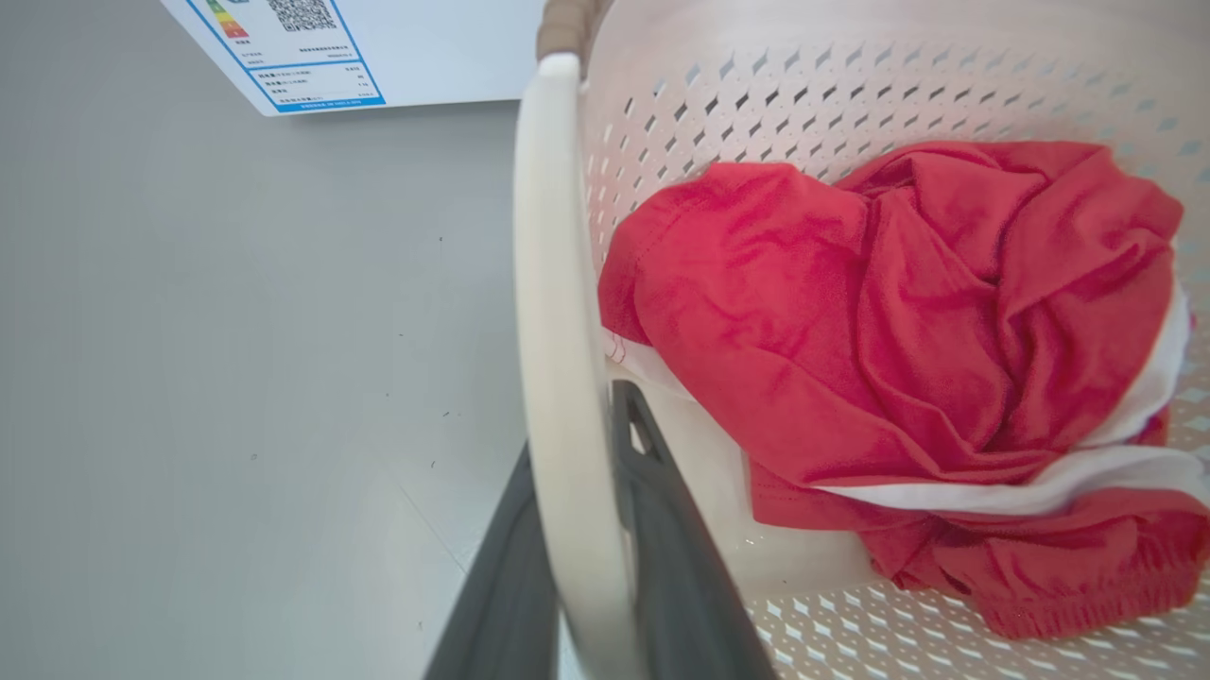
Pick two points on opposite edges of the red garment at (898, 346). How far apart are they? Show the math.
Real size ≈ 18.0 cm
Opposite edges: (881, 158), (921, 586)
Apparent size = sqrt((921 - 881)^2 + (586 - 158)^2) = 430 px
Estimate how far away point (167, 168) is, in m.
0.222
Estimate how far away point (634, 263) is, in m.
0.191
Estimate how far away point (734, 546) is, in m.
0.196
